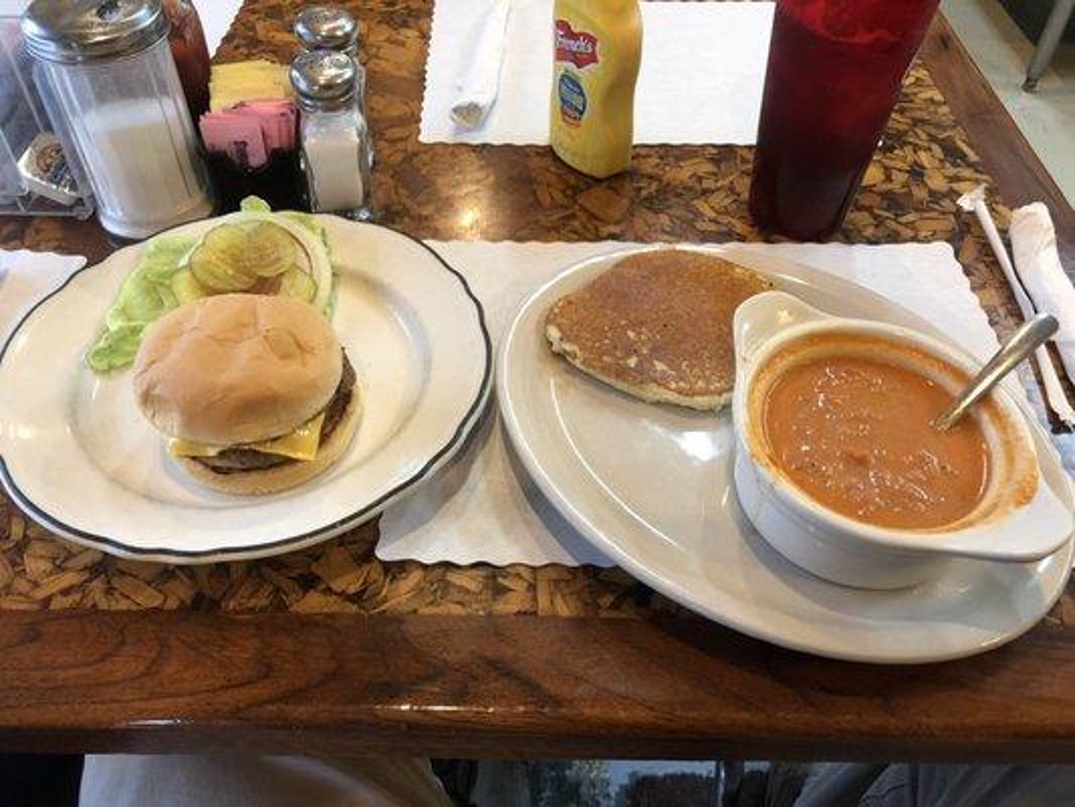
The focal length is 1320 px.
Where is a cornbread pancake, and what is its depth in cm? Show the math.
Pixel: (658, 325)
Edges: (545, 333), (771, 287)
Span in the image = sqrt((771 - 545)^2 + (333 - 287)^2) = 231 px
Physical span: about 12.1 cm
Distance from the camera = focal length * physical span / span in the image = 1320 * 12.1 / 231 = 69.1 cm
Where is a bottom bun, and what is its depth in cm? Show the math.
Pixel: (287, 469)
Edges: (210, 487), (357, 426)
Span in the image = sqrt((357 - 210)^2 + (487 - 426)^2) = 159 px
Physical span: about 7.8 cm
Distance from the camera = focal length * physical span / span in the image = 1320 * 7.8 / 159 = 64.8 cm
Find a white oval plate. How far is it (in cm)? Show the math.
Pixel: (702, 517)
Edges: (497, 380), (1009, 638)
Span in the image = sqrt((1009 - 497)^2 + (638 - 380)^2) = 573 px
Physical span: about 27.0 cm
Distance from the camera = focal length * physical span / span in the image = 1320 * 27.0 / 573 = 62.2 cm
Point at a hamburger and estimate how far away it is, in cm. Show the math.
Pixel: (249, 392)
Edges: (140, 348), (353, 432)
Span in the image = sqrt((353 - 140)^2 + (432 - 348)^2) = 229 px
Physical span: about 11.3 cm
Distance from the camera = focal length * physical span / span in the image = 1320 * 11.3 / 229 = 65.1 cm
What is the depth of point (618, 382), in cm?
67.7
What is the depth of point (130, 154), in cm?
76.1
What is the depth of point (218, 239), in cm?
72.3
